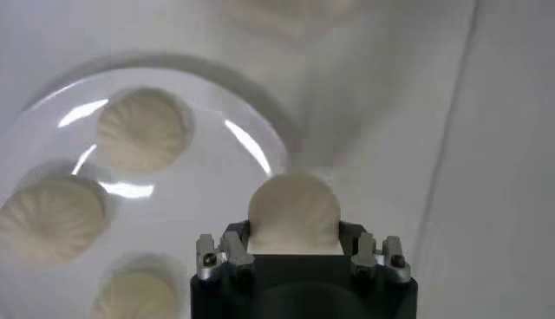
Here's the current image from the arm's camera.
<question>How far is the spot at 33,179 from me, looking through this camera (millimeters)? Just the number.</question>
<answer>279</answer>
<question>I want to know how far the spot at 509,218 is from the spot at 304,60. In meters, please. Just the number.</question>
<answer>0.374</answer>
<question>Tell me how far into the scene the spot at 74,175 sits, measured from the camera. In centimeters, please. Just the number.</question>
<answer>29.1</answer>
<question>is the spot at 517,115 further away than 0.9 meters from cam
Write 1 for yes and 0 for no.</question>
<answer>0</answer>
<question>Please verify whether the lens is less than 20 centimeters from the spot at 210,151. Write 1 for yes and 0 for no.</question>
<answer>0</answer>
